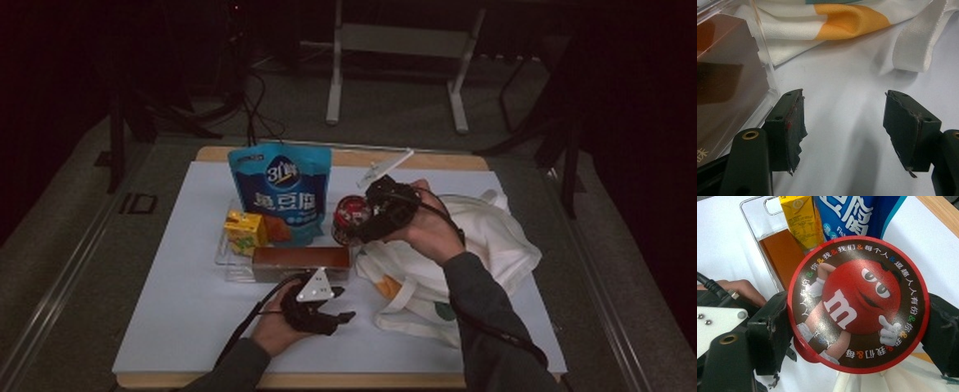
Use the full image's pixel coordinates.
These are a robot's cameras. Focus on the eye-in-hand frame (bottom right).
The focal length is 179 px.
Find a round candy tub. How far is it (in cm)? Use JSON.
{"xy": [858, 304], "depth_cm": 8.3}
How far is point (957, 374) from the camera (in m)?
0.071
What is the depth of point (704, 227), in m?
0.348
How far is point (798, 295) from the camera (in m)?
0.084
